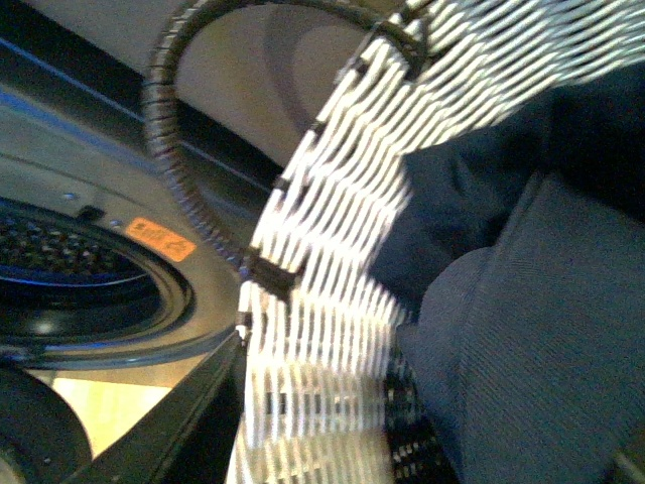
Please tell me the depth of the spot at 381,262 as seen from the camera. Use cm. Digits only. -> 24.7
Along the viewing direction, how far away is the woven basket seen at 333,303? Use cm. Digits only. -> 23.1
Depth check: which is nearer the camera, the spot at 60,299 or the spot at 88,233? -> spot at 88,233
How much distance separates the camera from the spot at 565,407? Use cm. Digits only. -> 8.8
